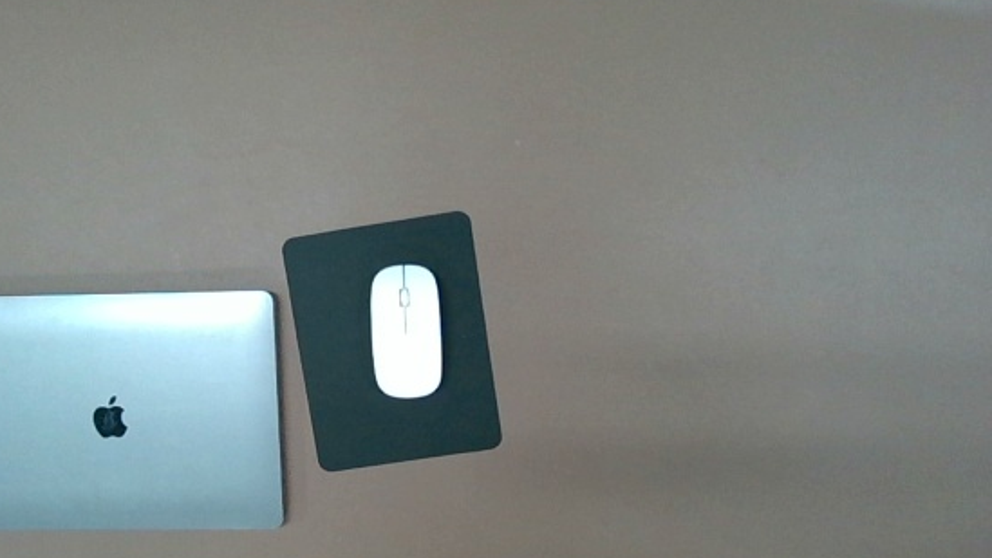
- Quick one: is the mouse located at (403,289) under 1 inch wide?
1: No 2: Yes
- 1
- Say how far the silver laptop located at (102,410) is from the mouse located at (403,289).
1: 19.0 inches 2: 4.0 inches 3: 11.3 inches 4: 6.7 inches
- 3
- Figure out the length of the mouse located at (403,289).
1: 4.4 inches 2: 7.3 inches 3: 20.0 inches 4: 12.1 inches
- 1
